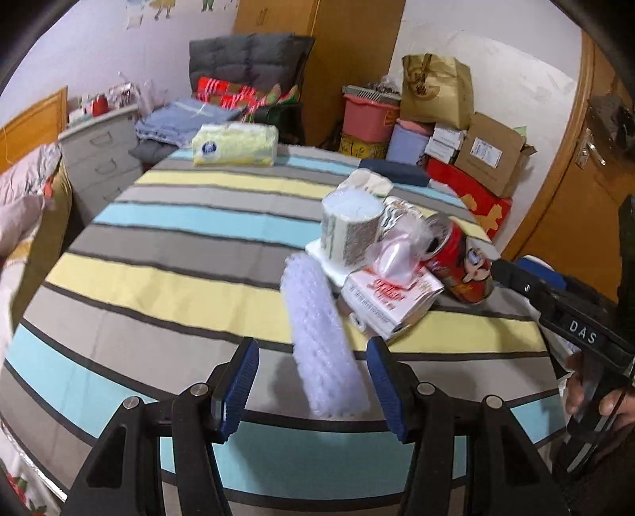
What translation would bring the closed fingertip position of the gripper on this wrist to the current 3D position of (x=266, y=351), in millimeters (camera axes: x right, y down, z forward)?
(-31, 13, 21)

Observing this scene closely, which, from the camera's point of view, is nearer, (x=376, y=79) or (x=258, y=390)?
(x=258, y=390)

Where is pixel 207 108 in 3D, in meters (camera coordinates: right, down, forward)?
(-0.370, -0.586, 0.630)

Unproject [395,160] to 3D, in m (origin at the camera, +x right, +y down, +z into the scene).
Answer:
(0.355, -0.520, 0.946)

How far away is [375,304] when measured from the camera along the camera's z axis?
5.93 inches

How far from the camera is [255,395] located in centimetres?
13.0

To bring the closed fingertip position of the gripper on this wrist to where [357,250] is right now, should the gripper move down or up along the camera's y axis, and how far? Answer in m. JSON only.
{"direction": "up", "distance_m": 0.057}

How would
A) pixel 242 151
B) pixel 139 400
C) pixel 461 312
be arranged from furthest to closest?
pixel 242 151, pixel 461 312, pixel 139 400

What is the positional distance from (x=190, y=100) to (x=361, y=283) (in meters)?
0.943

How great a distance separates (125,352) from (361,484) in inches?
6.76

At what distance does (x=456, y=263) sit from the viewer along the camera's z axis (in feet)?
0.556

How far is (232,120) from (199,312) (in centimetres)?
65.3

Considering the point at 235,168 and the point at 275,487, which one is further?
the point at 235,168

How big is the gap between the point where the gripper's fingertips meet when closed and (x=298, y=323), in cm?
1.7

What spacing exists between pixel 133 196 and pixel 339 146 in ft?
3.344

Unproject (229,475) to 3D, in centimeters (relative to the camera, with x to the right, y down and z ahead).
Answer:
(-4.6, 10.5, 9.3)

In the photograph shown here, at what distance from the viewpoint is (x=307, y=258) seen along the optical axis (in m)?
0.171

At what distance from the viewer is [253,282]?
19.0 centimetres

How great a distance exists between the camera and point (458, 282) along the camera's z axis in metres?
0.181

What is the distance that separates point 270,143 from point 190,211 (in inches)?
6.62

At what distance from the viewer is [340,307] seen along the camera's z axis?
185mm

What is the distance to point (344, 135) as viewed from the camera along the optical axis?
3.251 ft

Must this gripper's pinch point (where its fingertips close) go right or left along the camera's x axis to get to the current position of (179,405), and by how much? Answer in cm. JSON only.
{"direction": "left", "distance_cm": 4.4}

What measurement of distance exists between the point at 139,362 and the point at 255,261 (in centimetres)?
12.6

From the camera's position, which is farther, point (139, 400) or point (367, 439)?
point (367, 439)

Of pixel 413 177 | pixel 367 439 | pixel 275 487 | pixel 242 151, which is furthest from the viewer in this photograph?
pixel 413 177

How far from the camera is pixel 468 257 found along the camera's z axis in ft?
0.551
